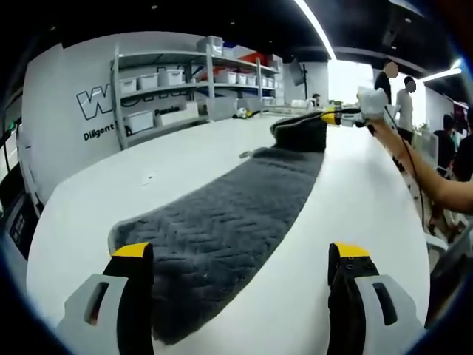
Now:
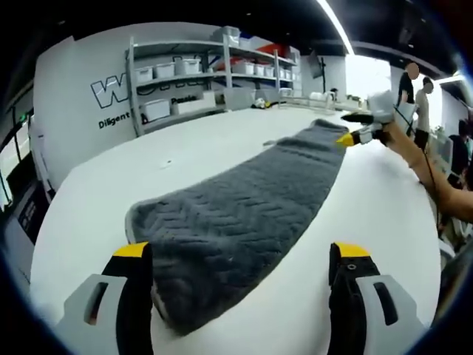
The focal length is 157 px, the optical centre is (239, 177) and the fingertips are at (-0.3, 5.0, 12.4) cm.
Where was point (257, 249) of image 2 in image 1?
[231, 265]
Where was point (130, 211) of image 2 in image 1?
[112, 231]
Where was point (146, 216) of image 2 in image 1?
[127, 236]
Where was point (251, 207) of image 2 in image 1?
[226, 223]
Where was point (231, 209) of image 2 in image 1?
[207, 226]
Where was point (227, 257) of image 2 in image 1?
[202, 274]
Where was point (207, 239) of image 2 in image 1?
[184, 256]
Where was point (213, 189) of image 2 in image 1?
[189, 206]
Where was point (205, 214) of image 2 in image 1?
[182, 231]
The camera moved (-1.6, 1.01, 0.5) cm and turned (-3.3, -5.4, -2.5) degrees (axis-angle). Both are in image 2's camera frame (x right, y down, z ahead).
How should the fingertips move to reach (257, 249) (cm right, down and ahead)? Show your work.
Same point in image 1: (231, 265)
Lens distortion: too large to triangulate
Depth by eye ≈ 14.2 cm
Right of the camera ≈ 1.7 cm
Down from the camera ≈ 7.1 cm
From the fingertips = (right, down, depth) - fingertips = (1.7, 7.1, 14.2) - (-0.3, 5.0, 12.4) = (2.0, 2.1, 1.8) cm
Is that point where the fingertips would close? no
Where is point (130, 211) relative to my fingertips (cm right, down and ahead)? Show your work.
Same point in image 1: (112, 231)
Lens distortion: too large to triangulate
Depth by eye ≈ 17.1 cm
Right of the camera ≈ -14.8 cm
Down from the camera ≈ 4.6 cm
From the fingertips = (right, down, depth) - fingertips = (-14.8, 4.6, 17.1) - (-0.3, 5.0, 12.4) = (-14.5, -0.4, 4.7) cm
Is that point where the fingertips would close? no
